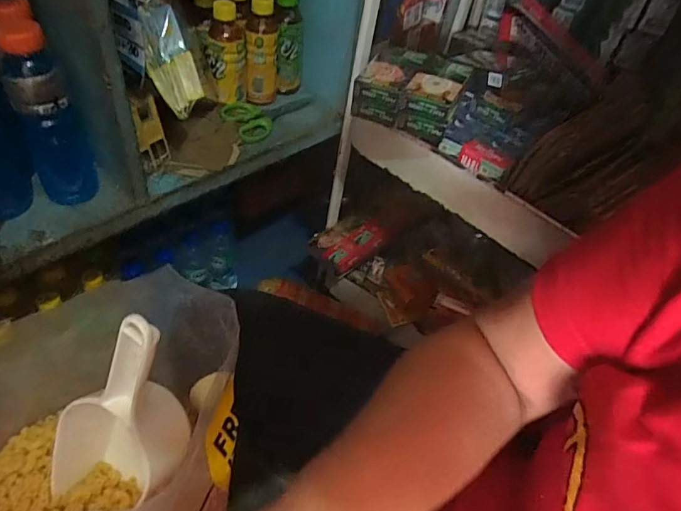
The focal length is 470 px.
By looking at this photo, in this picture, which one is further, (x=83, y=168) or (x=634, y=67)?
(x=634, y=67)

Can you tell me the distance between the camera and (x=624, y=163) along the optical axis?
0.517 m

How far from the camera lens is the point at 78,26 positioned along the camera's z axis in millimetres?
421

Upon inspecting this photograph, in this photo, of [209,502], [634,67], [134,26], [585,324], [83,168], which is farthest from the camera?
[634,67]

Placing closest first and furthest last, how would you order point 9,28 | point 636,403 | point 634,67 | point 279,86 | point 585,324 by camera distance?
point 636,403 → point 585,324 → point 9,28 → point 634,67 → point 279,86

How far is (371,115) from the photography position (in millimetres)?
563

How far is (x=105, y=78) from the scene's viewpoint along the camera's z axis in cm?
44.9

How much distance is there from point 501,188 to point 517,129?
0.315ft

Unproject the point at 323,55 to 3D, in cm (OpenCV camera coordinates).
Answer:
(-3.8, -42.6, 100.0)

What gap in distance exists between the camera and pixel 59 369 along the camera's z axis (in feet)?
2.085

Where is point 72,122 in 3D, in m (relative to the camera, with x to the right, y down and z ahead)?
(-0.295, -0.147, 0.502)

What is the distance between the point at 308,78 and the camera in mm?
1140

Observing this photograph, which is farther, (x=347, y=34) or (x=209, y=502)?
(x=347, y=34)

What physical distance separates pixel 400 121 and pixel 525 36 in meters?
0.256

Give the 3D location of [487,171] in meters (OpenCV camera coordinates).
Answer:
(0.164, -0.094, 0.539)

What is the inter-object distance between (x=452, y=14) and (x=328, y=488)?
735 millimetres

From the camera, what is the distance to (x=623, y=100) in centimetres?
63.2

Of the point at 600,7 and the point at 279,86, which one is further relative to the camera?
the point at 279,86

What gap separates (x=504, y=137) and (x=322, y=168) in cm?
41.2

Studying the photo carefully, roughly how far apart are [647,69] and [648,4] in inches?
3.02

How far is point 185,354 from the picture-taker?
1.333 ft

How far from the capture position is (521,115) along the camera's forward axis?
0.585 meters

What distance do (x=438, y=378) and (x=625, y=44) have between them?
588 millimetres
